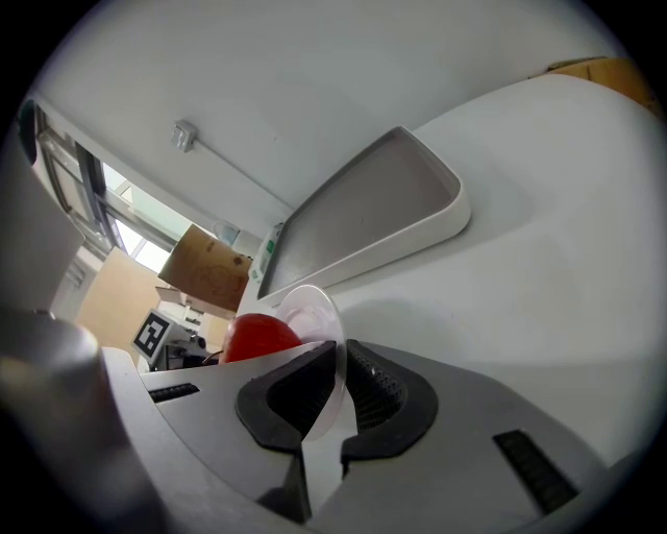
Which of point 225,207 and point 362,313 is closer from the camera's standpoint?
point 362,313

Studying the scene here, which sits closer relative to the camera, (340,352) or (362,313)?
(340,352)

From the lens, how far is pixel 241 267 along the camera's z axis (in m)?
0.81

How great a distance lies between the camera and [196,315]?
2.64 meters

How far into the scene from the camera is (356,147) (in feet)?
1.30

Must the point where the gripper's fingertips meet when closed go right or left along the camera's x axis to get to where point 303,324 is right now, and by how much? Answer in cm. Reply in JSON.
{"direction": "left", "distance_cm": 2.9}

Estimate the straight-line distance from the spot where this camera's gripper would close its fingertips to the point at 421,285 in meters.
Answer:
0.09

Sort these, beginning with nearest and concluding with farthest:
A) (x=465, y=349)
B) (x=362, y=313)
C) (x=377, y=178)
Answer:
(x=465, y=349) < (x=362, y=313) < (x=377, y=178)

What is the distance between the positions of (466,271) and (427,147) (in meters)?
0.14

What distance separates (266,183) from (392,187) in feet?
1.59

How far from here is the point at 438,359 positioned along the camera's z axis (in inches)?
3.42

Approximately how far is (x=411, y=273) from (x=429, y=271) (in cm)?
1.7

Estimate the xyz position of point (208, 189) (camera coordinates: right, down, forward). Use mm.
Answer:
(-520, -305, 484)

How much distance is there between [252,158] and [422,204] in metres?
0.54

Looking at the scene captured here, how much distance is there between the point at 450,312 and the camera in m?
0.10

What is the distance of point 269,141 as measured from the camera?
37.8cm

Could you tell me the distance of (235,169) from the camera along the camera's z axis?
0.44m

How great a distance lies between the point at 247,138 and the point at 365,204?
462mm

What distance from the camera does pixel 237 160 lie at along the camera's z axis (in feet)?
1.36

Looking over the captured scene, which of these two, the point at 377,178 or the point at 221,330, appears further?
the point at 221,330

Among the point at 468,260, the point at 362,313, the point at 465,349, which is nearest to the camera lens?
the point at 465,349

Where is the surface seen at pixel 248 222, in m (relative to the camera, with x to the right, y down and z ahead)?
(-0.406, -0.193, 0.633)

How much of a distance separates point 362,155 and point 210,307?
90.4cm

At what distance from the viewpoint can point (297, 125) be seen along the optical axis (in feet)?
1.14

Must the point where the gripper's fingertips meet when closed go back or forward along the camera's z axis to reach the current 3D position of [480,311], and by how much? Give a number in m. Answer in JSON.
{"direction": "back", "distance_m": 0.025}

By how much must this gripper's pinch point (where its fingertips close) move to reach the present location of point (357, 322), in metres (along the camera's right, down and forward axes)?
(0.026, 0.004, 0.044)

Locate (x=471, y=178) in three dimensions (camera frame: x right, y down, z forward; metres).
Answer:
(0.138, -0.091, 0.123)
